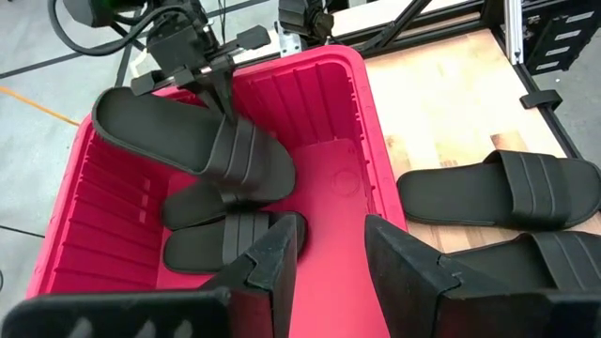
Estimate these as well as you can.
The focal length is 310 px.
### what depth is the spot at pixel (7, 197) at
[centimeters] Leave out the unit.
193.9

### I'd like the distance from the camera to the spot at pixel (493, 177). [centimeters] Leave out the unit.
46.4

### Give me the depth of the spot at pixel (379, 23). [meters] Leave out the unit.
0.702

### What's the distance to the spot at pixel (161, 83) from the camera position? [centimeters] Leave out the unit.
38.0

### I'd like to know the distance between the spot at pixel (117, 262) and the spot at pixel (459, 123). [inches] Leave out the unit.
24.6

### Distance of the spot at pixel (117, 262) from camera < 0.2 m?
No

